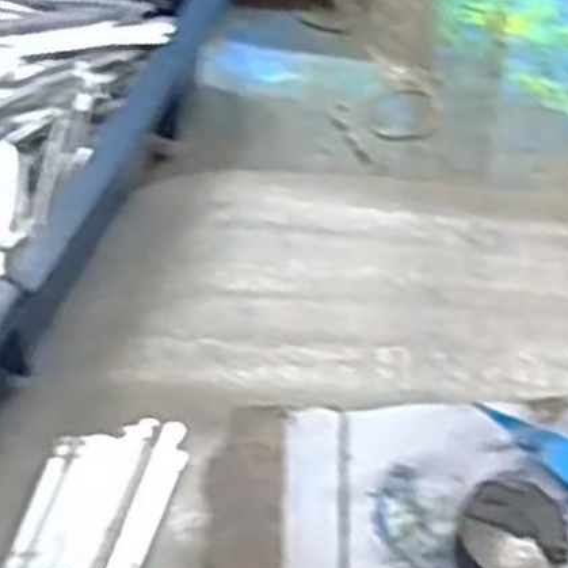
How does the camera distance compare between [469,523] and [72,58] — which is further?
[72,58]

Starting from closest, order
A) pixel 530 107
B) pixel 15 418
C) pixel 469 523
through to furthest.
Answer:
pixel 469 523 → pixel 15 418 → pixel 530 107

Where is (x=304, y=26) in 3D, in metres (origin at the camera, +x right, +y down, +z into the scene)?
(0.011, -0.144, 0.596)

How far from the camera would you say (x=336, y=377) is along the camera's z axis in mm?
469

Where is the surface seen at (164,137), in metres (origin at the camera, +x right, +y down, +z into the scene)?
(-0.060, -0.074, 0.549)

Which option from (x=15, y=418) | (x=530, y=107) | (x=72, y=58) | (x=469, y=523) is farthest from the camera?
(x=530, y=107)

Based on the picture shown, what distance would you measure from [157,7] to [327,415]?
0.235 m

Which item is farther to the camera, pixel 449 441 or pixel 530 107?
pixel 530 107

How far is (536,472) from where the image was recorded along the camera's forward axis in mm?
407

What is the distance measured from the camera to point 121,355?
0.470 m

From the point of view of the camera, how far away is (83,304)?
482 mm

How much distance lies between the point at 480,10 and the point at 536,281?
0.619 ft

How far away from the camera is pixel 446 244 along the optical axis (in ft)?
1.662

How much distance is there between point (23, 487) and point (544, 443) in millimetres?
205

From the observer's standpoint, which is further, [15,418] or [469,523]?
[15,418]

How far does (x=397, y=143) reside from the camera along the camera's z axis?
0.556m

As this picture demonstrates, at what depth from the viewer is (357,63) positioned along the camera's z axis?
580 millimetres

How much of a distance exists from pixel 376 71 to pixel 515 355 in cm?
18.8

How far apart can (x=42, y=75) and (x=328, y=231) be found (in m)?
0.152

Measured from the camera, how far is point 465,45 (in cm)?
59.1

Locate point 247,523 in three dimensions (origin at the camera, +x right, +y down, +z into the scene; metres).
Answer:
(-0.013, 0.086, 0.401)

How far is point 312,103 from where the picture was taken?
56.8 cm

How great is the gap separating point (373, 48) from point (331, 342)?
191mm
